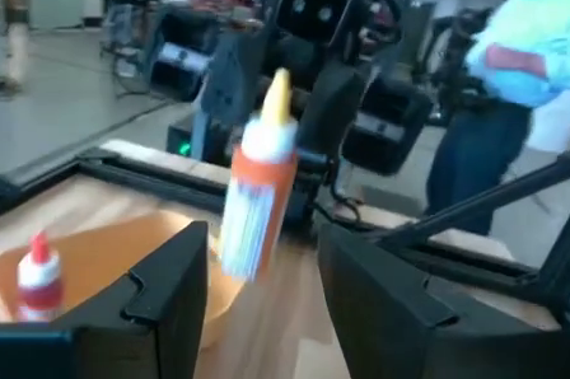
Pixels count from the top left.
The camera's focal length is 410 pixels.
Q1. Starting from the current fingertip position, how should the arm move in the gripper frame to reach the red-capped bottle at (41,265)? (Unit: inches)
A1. left 6.4 inches, down 4.8 inches, forward 7.1 inches

